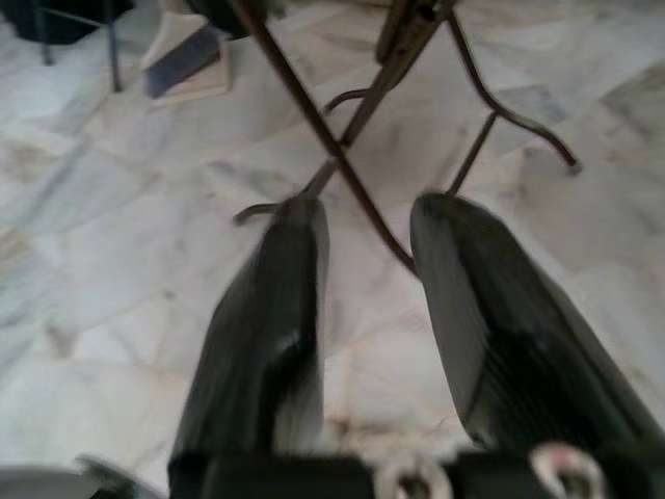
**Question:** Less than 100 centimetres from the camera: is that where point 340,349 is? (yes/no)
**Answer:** yes

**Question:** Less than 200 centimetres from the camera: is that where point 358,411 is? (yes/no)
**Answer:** yes

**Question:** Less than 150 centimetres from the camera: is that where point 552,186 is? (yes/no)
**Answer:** yes

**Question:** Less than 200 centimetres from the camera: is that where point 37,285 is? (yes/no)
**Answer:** yes

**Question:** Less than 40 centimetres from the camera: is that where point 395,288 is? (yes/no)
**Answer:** no

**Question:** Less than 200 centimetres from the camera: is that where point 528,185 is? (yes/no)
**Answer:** yes

